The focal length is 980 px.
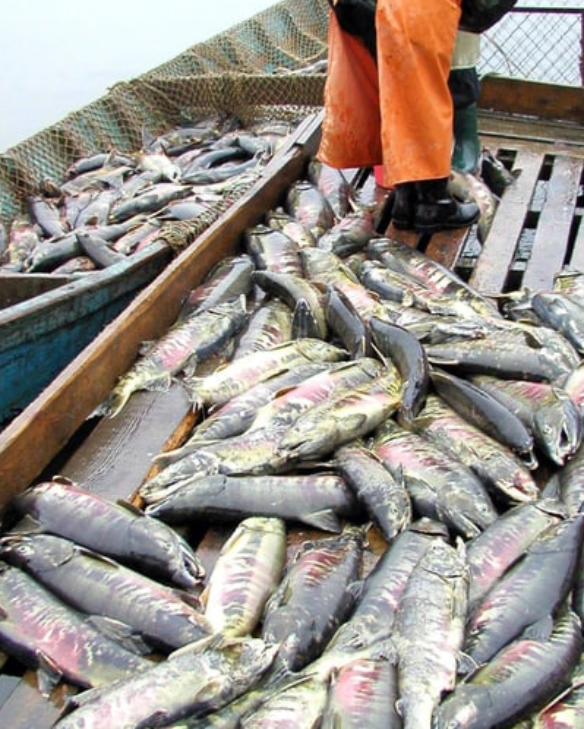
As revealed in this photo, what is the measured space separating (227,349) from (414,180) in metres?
1.72

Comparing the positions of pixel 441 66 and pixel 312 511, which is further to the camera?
pixel 441 66

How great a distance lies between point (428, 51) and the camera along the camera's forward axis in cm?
548

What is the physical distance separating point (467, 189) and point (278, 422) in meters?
3.05

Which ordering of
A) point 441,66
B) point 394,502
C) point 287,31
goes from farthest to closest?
point 287,31 > point 441,66 > point 394,502

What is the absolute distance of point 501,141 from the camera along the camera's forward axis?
774 centimetres

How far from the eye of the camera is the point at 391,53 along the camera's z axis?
547cm

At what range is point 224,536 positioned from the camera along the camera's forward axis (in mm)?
3734

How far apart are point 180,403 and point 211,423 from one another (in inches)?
13.8

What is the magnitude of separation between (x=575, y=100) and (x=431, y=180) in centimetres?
222

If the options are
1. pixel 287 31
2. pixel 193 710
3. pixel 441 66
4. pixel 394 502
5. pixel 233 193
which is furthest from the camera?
pixel 287 31

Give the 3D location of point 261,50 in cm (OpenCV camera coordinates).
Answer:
(-39, -396, 1245)

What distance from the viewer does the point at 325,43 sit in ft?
43.2

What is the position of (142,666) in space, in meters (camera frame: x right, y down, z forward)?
(-0.47, 0.94, 3.03)

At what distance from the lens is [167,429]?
4357 millimetres

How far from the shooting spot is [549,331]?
15.5 ft

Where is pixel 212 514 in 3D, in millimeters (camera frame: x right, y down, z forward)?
(-300, 571, 3702)

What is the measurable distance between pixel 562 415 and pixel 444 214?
8.51 feet

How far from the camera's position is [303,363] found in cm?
462

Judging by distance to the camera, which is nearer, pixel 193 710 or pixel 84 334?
pixel 193 710

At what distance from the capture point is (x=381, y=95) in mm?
5611

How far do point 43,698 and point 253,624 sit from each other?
0.70m

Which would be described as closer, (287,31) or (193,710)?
(193,710)
